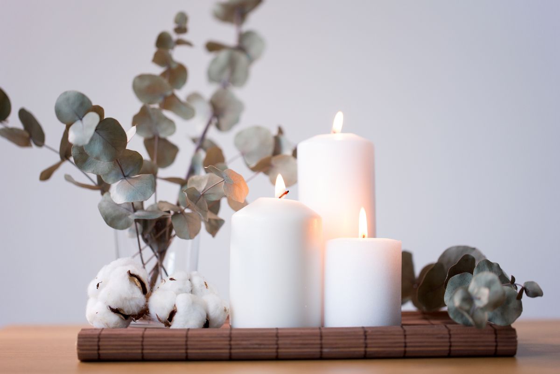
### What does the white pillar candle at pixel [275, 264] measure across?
2.8 inches.

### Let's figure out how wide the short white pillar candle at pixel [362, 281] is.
2.3 inches.

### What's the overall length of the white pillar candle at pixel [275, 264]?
4.5 inches.

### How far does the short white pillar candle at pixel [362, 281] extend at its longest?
3.5 inches.

